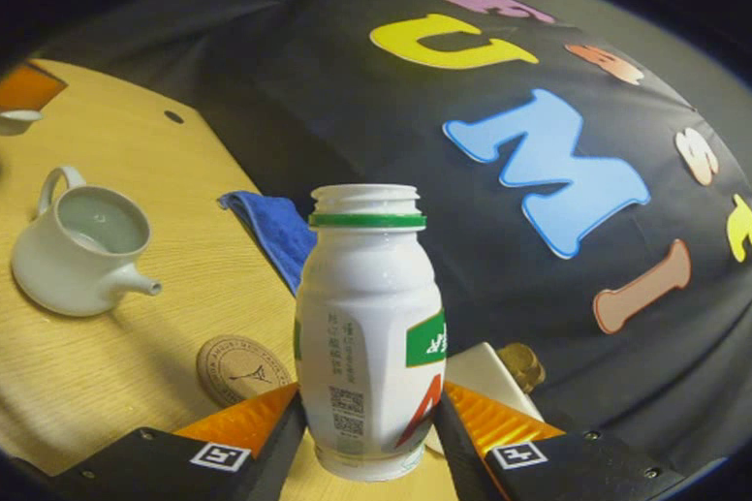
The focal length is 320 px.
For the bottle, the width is 0.05 m.
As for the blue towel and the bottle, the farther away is the blue towel.
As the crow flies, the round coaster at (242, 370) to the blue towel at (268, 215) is 0.23 m.
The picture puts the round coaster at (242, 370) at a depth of 0.19 m.
